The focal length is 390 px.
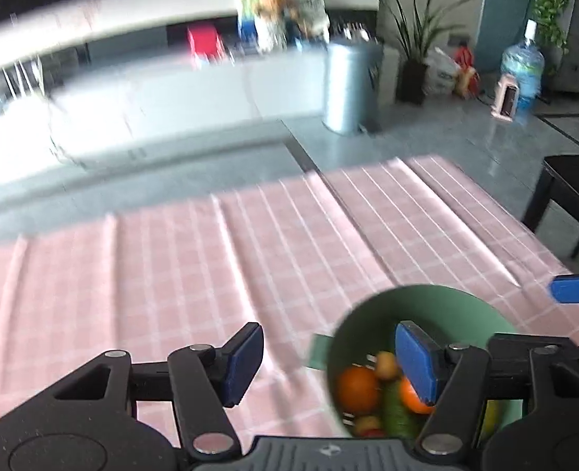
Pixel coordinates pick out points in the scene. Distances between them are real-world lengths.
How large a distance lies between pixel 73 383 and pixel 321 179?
59.2 cm

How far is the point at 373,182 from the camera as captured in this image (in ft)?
2.134

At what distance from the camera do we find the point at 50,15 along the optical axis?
1.305 m

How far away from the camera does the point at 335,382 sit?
326 millimetres

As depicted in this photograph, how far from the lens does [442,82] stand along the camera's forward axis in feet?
6.583

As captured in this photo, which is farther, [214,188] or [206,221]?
[214,188]

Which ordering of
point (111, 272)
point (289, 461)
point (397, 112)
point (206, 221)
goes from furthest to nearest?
point (397, 112) > point (206, 221) > point (111, 272) > point (289, 461)

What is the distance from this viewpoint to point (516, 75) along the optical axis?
192.4 cm

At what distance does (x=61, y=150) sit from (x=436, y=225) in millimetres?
1604

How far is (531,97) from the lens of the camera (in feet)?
6.453

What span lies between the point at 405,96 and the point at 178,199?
1340 millimetres

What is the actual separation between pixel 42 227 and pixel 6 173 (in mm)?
532

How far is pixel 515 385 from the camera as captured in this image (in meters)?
0.084

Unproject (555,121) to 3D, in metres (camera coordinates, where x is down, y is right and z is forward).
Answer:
(-0.740, 1.672, 1.981)

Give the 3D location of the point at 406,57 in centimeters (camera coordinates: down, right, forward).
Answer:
(-97.0, 61.5, 188.5)

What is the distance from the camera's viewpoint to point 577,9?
171.0cm

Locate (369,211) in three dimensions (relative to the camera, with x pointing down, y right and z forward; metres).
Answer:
(-0.037, 0.122, 0.589)

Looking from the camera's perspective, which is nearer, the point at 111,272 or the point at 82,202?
the point at 111,272

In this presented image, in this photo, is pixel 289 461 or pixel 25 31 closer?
pixel 289 461

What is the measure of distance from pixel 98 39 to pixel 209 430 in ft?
6.417

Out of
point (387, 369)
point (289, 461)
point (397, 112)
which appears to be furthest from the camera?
point (397, 112)

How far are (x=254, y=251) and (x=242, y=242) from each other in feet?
0.089

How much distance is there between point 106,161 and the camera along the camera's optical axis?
5.044ft
